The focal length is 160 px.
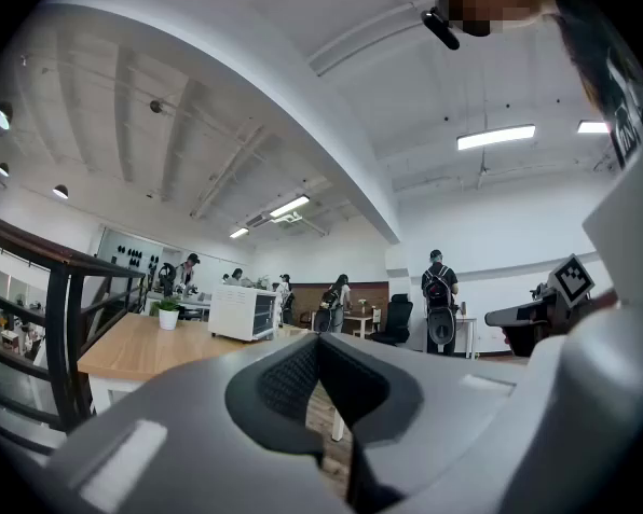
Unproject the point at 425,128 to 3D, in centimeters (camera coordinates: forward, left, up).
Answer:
(189.5, -165.5, 200.8)

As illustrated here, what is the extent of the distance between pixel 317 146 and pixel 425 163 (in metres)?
2.516

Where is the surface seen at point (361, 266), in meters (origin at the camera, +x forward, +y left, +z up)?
(3.776, -0.955, -0.230)

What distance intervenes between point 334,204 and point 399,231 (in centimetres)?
167.0

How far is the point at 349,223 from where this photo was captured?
4.319 metres

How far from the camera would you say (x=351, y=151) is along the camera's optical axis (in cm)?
162.9

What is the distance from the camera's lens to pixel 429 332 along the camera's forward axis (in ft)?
6.254

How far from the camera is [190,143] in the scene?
2365 millimetres

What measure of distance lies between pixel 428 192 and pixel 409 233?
100.7 cm

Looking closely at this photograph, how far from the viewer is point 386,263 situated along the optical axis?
3.115 metres

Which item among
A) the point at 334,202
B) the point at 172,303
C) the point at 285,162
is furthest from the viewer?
the point at 334,202

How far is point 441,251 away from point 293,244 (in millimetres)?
4304

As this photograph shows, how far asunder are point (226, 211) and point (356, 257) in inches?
177.55

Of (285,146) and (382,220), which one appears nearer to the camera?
(382,220)

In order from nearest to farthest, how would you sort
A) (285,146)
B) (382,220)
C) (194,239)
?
1. (382,220)
2. (285,146)
3. (194,239)

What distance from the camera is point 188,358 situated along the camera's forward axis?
398 mm

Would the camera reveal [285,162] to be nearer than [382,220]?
No

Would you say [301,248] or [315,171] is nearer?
[315,171]

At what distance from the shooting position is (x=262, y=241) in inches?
266.73

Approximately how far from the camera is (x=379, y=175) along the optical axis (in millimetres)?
2419

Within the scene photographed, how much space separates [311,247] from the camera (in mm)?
4971

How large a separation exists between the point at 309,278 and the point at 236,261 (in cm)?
363.6

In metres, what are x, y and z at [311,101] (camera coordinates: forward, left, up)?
(1.102, 0.082, 1.382)
